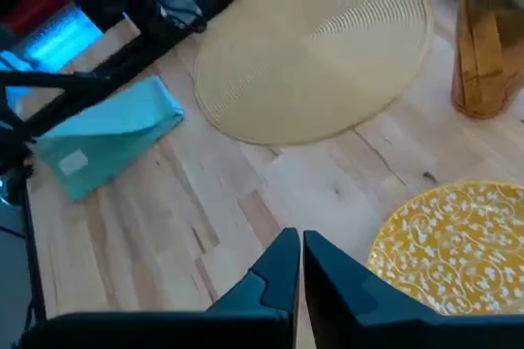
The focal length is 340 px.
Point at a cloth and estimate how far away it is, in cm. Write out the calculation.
Location: (89, 148)
Opposite edges: (55, 172), (168, 92)
Size in the image = sqrt((168 - 55)^2 + (172 - 92)^2) = 138 px
Physical size ≈ 24.3 cm
Depth = focal length * physical size / size in the image = 340 * 24.3 / 138 = 59.9 cm
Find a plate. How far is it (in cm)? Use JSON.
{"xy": [487, 248], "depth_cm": 31.9}
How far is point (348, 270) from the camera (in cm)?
7.5
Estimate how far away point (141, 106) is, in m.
0.568
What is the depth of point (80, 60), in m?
0.715
